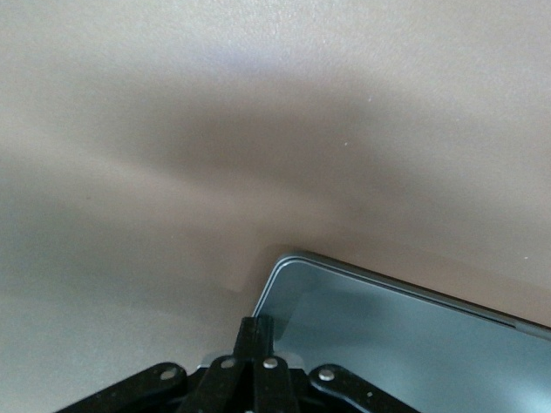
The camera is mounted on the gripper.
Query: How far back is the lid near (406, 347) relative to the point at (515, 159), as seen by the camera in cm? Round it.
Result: about 4 centimetres
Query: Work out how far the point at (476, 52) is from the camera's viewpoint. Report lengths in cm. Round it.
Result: about 12 centimetres
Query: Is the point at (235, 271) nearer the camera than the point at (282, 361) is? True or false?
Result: false
